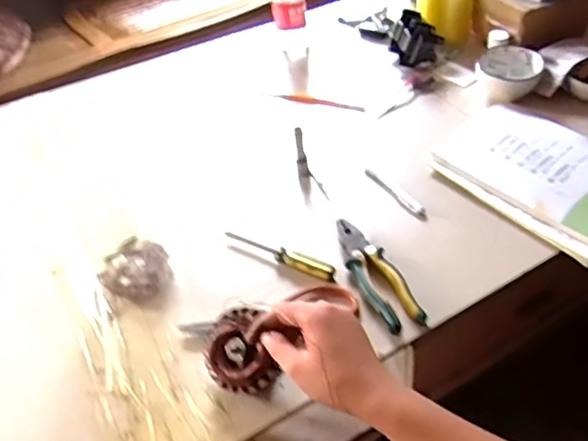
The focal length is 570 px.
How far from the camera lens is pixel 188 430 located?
1.937 feet

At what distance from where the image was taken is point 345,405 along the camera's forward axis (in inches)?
16.57

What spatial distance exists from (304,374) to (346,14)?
3.102ft

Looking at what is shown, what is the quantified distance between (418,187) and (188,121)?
1.459 ft

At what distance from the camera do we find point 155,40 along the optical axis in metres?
1.49

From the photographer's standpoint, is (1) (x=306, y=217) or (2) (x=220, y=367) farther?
(1) (x=306, y=217)

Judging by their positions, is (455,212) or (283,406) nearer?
(283,406)

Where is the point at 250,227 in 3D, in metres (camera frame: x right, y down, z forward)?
(-0.060, 0.012, 0.851)

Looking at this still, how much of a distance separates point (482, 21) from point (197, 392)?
84.6 centimetres

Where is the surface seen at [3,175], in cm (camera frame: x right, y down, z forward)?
(-42.6, -6.1, 94.2)

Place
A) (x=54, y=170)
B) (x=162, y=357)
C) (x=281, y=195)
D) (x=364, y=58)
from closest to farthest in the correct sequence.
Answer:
(x=162, y=357)
(x=281, y=195)
(x=54, y=170)
(x=364, y=58)

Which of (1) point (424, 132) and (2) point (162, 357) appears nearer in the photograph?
(2) point (162, 357)

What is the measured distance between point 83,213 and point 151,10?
1.04m

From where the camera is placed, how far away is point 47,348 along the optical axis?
69.5 centimetres

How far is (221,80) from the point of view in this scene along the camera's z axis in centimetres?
111.6

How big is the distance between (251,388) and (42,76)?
3.649ft

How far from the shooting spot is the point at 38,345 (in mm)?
700

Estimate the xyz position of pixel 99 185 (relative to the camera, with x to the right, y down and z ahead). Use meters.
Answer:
(-0.287, -0.048, 0.928)

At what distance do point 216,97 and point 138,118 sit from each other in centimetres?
13.9

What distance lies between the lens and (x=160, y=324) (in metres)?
0.69

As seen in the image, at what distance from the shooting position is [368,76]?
106.0 centimetres

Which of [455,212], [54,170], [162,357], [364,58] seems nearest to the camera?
[162,357]

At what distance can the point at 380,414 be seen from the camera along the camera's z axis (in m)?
0.41
